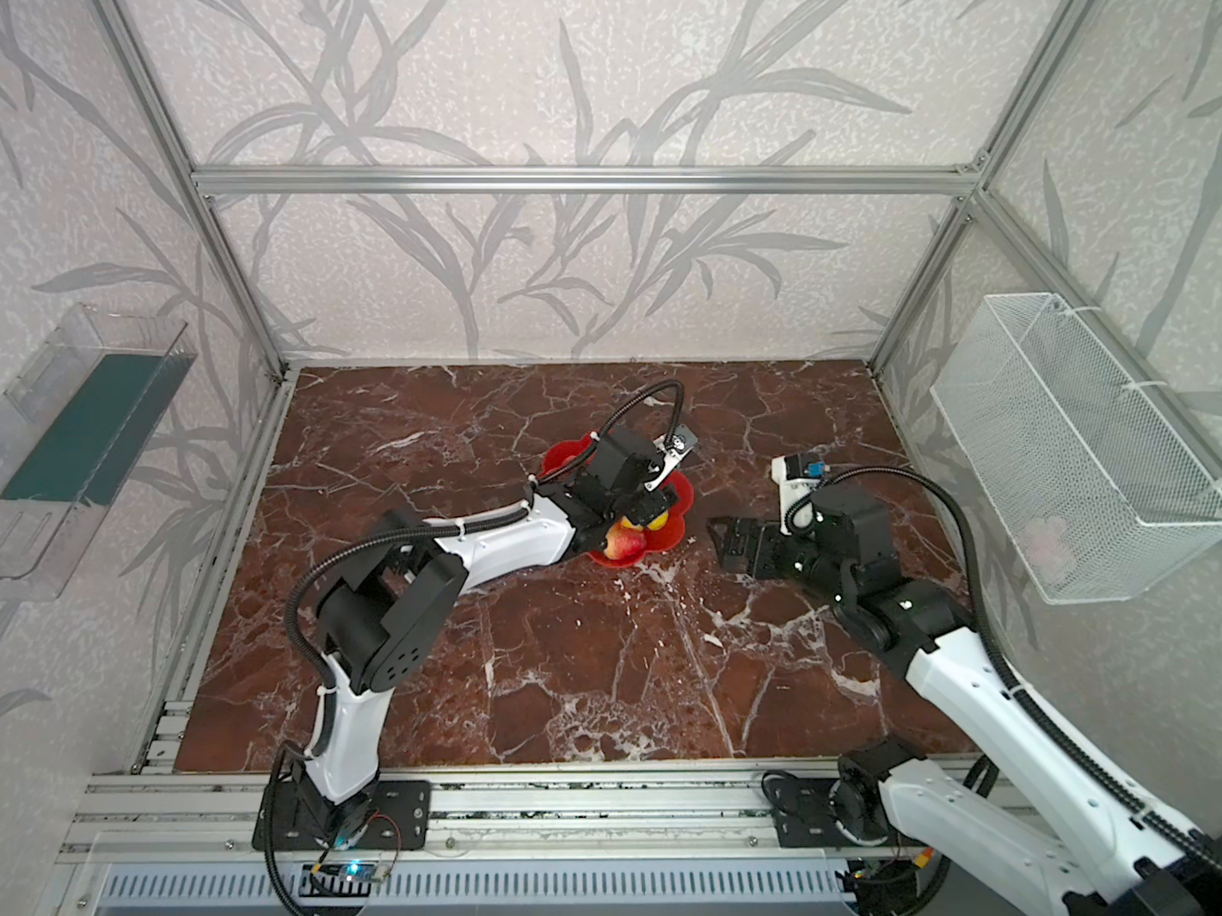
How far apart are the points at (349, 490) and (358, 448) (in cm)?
8.8
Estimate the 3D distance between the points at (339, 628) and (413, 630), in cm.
7.8
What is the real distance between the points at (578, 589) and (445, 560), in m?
0.457
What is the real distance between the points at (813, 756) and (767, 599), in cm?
20.9
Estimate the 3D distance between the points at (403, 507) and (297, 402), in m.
0.328
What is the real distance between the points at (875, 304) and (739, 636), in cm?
68.7
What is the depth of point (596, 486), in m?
0.724
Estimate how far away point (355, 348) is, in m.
1.257
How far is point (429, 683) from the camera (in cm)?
85.6
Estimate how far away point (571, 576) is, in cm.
95.7
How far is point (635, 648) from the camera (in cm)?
88.8
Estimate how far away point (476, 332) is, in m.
1.230
